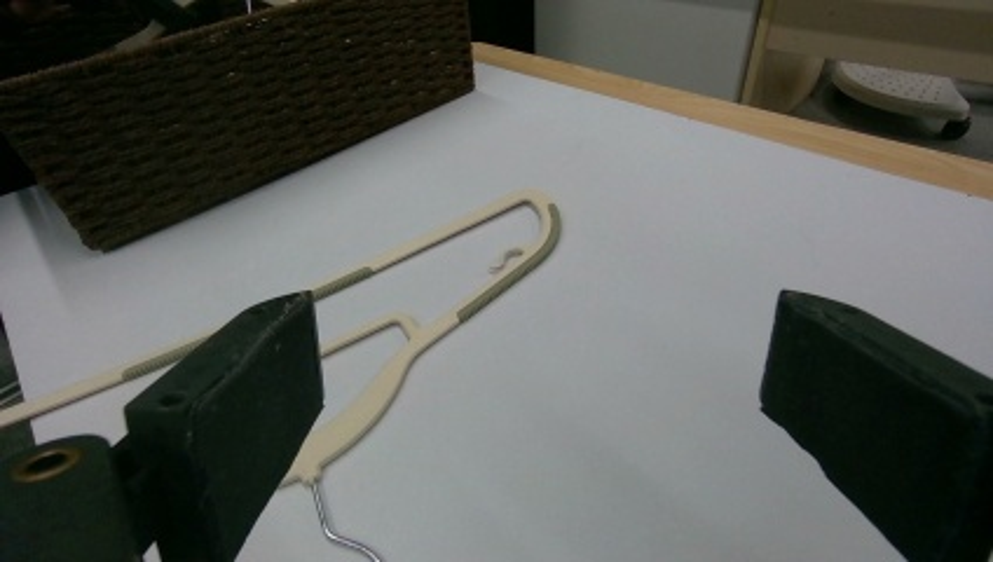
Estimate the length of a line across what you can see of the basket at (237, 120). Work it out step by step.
Real span ≈ 36.6 cm
Edge pixels: (33, 172), (471, 51)
Apparent span = √((471 - 33)² + (172 - 51)²) = 454 px
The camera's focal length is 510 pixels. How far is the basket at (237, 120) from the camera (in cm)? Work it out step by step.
Depth = focal length × real span / apparent span = 510 × 36.6 / 454 = 41.1 cm
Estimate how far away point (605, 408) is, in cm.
23.7
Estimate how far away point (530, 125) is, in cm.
46.6
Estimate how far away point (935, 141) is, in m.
1.44
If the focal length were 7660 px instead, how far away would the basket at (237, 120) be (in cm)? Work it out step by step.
Depth = focal length × real span / apparent span = 7660 × 36.6 / 454 = 617.5 cm
